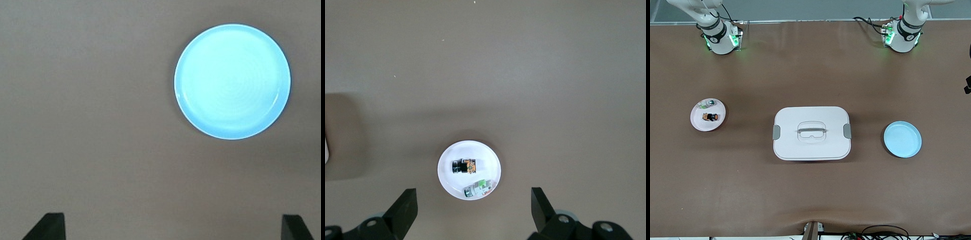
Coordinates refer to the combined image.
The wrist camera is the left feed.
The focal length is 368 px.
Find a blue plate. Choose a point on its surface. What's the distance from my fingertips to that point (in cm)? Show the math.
Where the fingertips would meet: at (173, 235), depth ≈ 16.4 cm
Blue plate: at (232, 82), depth ≈ 60.1 cm
Forward = object depth - fingertip depth = 60.1 - 16.4 = 43.7 cm
Right of the fingertips ≈ 6.9 cm
Down from the fingertips ≈ -8.5 cm
Total distance = √(forward² + right² + down²) = √(43.7² + 6.9² + (-8.5)²) = 45.1 cm
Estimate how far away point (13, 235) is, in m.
0.635
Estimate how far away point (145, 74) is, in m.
0.604
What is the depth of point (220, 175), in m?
0.625
